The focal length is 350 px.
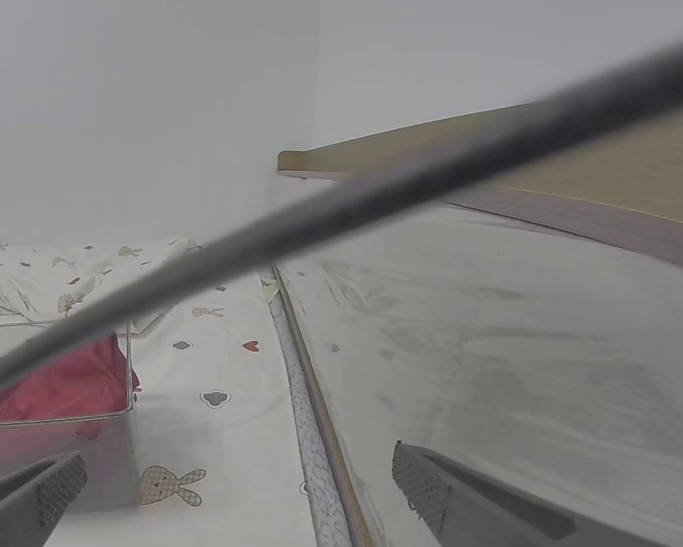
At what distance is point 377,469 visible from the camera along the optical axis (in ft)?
1.037

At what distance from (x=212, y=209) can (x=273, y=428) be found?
1.014m

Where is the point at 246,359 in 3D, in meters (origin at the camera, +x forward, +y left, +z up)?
(0.648, 0.178, -0.166)

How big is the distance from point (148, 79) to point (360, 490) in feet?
4.589

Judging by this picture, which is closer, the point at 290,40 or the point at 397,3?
the point at 397,3

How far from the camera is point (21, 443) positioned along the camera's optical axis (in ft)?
0.687

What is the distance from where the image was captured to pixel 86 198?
109.4 centimetres

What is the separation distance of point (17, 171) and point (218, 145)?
2.751ft

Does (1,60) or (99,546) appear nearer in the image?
(99,546)

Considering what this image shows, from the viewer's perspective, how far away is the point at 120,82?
3.401 ft

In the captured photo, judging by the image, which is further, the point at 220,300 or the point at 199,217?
the point at 199,217

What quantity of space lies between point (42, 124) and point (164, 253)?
2.503 ft

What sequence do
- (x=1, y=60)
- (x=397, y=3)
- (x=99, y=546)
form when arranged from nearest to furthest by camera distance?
(x=99, y=546) → (x=397, y=3) → (x=1, y=60)

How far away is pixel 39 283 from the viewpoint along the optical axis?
69.8 centimetres

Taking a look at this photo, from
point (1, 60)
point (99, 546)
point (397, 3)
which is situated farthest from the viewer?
point (1, 60)

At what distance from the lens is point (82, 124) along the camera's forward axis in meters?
1.024

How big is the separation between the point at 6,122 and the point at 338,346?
1.520 m

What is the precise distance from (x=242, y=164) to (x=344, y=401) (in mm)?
1101

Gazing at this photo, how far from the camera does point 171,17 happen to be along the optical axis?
103.6cm

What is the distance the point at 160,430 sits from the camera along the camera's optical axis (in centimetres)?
41.8

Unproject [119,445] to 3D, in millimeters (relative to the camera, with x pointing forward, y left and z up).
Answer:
(261, 199, -163)

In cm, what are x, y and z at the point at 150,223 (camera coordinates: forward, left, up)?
(120.2, 72.0, 19.8)

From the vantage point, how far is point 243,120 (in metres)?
1.235
